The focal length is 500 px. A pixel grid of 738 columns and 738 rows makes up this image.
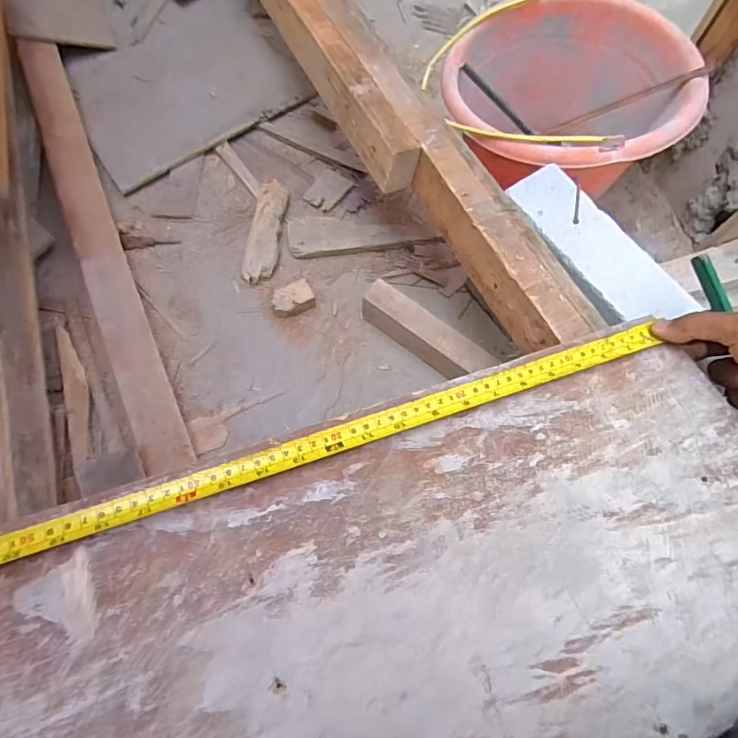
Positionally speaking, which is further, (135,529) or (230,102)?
(230,102)

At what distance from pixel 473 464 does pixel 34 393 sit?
53.6 centimetres

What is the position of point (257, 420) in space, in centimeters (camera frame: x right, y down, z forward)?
(-14.5, 6.6, 64.7)

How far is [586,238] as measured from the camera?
510mm

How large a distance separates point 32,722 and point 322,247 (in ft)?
1.936

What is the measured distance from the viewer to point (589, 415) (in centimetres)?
38.2

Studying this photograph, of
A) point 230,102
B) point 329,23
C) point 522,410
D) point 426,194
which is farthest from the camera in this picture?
point 230,102

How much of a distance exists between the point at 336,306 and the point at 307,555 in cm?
44.2

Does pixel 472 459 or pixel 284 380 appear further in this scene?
pixel 284 380

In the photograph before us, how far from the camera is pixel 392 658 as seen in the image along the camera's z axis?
29.1cm

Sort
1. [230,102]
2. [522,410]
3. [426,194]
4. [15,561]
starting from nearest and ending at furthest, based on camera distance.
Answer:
1. [15,561]
2. [522,410]
3. [426,194]
4. [230,102]

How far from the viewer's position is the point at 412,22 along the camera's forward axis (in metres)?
0.881

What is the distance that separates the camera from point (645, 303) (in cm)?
49.0

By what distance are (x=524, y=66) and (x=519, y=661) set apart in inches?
29.22

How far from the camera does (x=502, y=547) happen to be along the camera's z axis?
1.079 feet

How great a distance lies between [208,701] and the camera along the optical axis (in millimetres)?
275

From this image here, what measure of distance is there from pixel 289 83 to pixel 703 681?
0.893 m

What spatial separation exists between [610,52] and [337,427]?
66.9 cm

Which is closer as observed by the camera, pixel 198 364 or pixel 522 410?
pixel 522 410

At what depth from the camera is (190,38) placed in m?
0.856

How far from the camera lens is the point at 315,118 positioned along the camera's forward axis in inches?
31.58

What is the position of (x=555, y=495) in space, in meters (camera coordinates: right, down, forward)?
(0.129, 0.088, 0.350)

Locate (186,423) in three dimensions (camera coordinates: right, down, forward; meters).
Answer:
(-0.232, 0.070, 0.632)
